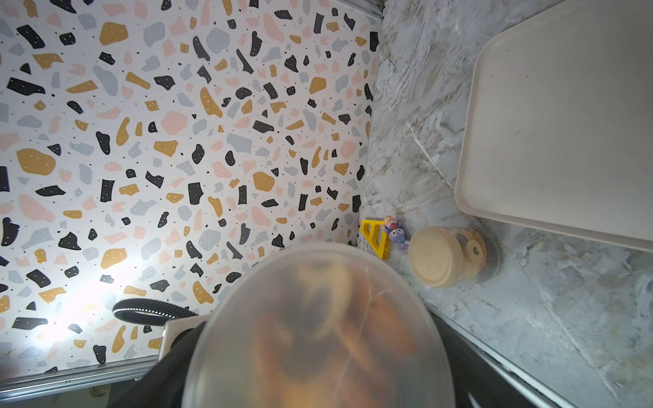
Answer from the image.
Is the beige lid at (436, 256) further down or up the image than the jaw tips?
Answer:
up
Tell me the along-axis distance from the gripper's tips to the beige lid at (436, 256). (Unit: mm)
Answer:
195 mm
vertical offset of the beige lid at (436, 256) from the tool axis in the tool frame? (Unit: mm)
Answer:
119 mm down
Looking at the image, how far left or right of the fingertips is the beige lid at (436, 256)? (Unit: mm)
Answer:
160 mm right
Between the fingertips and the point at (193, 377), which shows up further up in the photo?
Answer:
the fingertips
